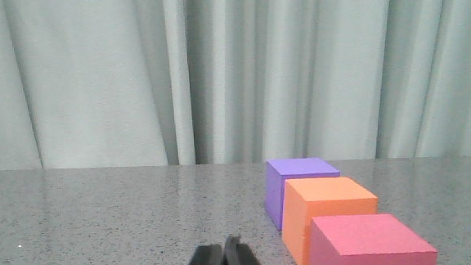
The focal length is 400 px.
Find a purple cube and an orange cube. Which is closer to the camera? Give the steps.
Purple cube: pixel (287, 168), depth ≈ 41.2 cm
Orange cube: pixel (311, 198), depth ≈ 31.8 cm
Depths: 31.8 < 41.2
Answer: orange cube
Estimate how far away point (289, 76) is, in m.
0.63
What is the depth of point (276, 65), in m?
0.62
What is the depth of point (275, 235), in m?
0.39
